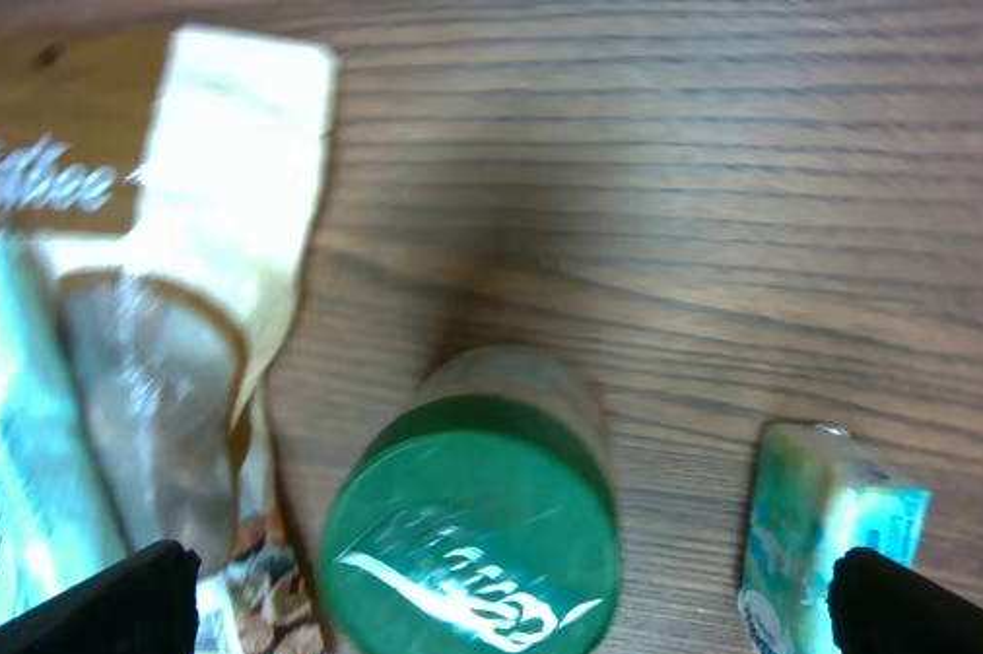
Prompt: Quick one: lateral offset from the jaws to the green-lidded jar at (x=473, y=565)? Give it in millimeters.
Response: Left: 11 millimeters.

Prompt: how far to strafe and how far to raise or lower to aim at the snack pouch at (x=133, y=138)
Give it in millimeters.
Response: Left: 108 millimeters, up: 52 millimeters.

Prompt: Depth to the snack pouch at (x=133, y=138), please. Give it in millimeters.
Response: 169 millimeters.

